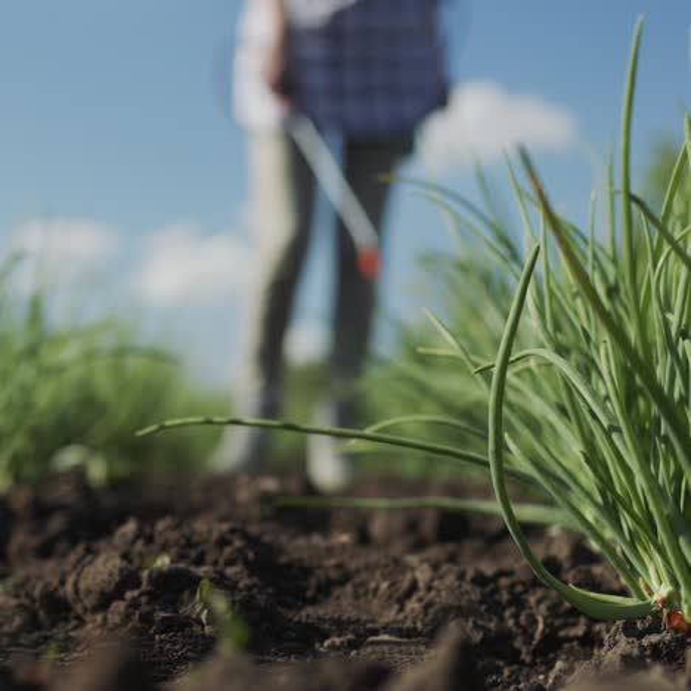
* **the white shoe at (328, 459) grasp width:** 0.1 m.
